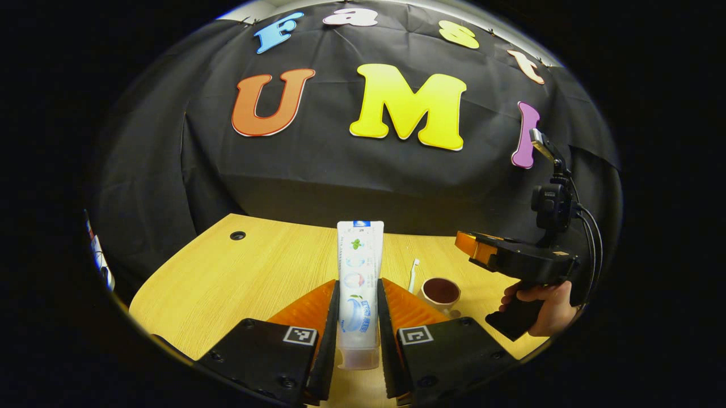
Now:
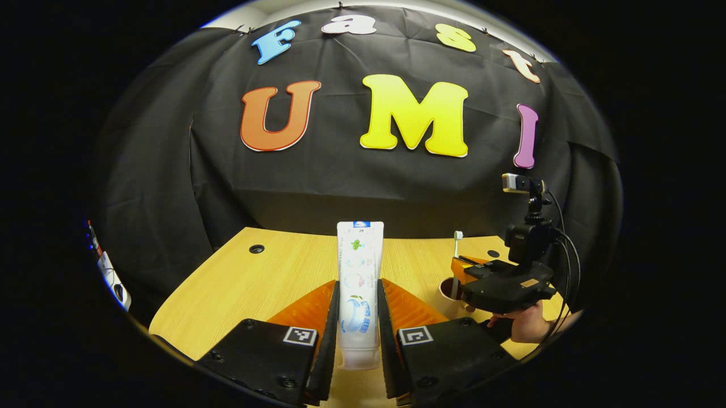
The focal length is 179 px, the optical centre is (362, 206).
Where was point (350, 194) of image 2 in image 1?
[336, 182]
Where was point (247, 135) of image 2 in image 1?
[237, 120]
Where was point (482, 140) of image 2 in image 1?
[479, 135]
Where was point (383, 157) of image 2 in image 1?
[373, 146]
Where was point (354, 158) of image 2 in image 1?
[342, 146]
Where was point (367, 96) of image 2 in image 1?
[361, 84]
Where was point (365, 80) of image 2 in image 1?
[360, 69]
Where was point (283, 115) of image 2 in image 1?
[274, 102]
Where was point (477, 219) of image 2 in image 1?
[469, 218]
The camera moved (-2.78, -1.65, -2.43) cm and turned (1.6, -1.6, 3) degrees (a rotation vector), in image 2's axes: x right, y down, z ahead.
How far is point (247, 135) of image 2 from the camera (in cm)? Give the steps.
Same point in image 1: (237, 120)
Lens distortion: too large to triangulate
Depth ≈ 46.8 cm
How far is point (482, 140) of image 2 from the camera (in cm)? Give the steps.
Same point in image 1: (479, 135)
Lens distortion: too large to triangulate
Depth ≈ 45.1 cm
